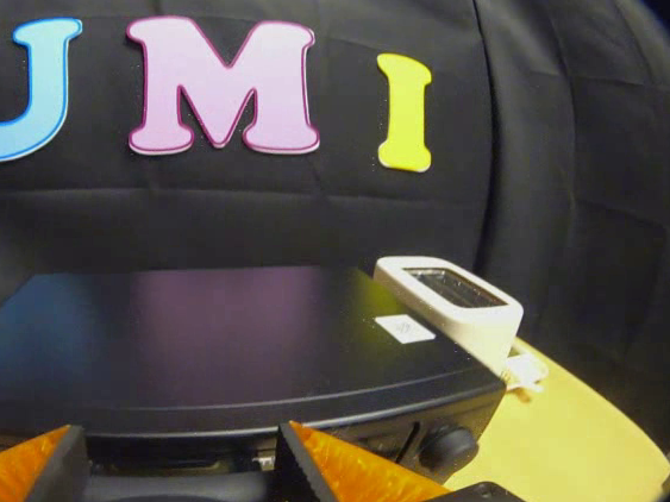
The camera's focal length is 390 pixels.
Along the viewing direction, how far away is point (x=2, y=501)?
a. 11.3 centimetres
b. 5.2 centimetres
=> b
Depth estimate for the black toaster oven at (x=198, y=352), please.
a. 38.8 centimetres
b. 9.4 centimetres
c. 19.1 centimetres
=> c
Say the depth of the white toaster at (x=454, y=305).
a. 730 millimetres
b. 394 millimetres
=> b
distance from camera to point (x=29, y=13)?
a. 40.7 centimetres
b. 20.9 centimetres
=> a
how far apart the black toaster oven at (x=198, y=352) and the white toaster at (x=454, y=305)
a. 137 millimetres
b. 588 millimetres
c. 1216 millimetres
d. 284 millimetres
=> d
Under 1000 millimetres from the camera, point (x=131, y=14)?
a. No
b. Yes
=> b
